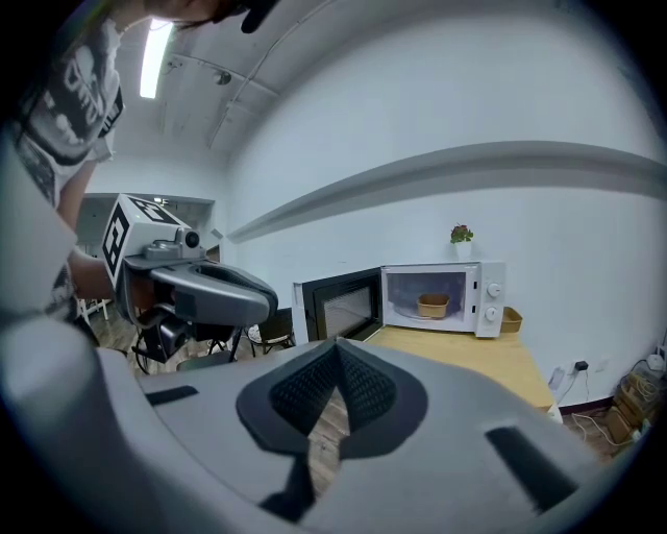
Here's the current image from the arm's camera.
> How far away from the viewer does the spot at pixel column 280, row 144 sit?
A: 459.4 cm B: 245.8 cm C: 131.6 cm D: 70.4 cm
C
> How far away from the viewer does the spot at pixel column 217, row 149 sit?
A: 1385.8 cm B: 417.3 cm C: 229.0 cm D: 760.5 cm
C
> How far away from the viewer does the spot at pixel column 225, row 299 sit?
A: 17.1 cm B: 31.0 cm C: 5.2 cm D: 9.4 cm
D
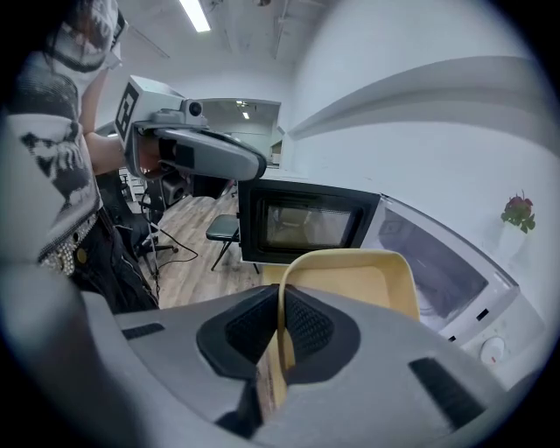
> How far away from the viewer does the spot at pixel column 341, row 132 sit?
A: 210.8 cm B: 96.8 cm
B
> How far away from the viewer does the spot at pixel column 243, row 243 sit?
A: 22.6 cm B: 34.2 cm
B
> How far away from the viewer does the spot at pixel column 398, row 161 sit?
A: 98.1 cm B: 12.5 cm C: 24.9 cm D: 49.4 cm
D
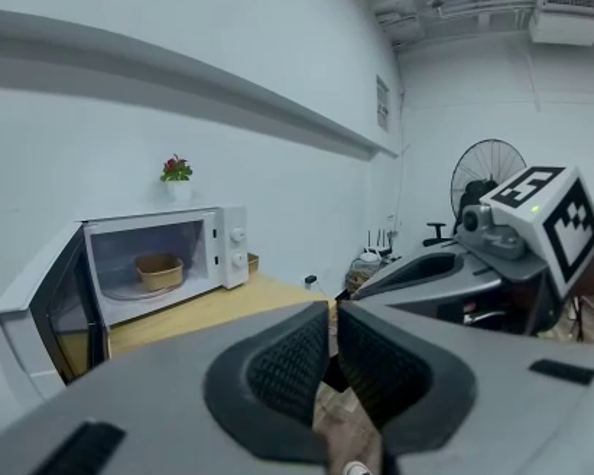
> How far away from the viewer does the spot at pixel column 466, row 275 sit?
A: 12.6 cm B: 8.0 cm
A
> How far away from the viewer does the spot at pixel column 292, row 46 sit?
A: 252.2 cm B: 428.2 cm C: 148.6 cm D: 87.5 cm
D
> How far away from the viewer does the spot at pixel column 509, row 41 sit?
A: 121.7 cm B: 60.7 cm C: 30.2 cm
A
